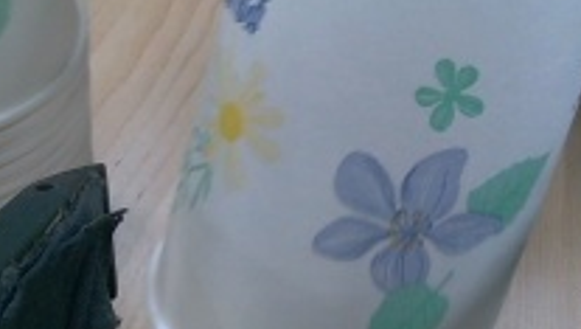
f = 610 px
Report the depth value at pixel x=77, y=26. 14.4 centimetres
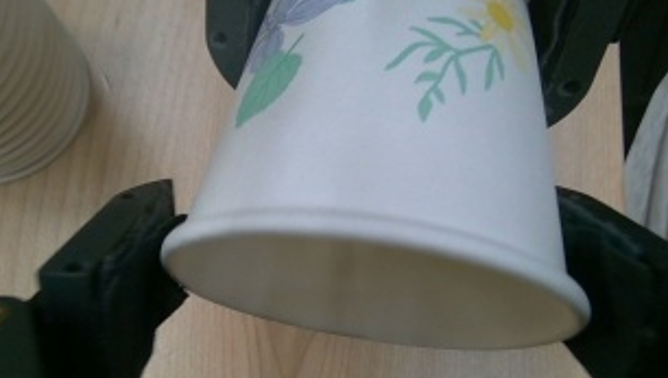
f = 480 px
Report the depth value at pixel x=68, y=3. 18.3 centimetres
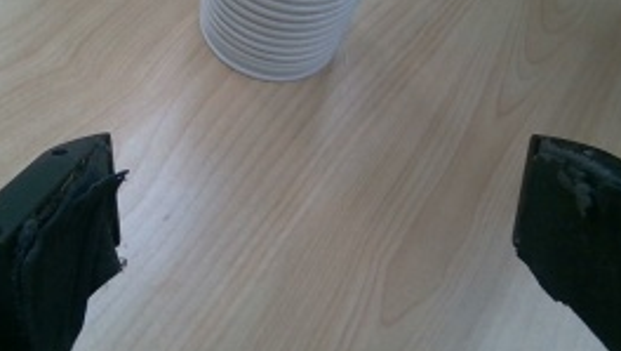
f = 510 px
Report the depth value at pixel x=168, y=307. 18.9 centimetres
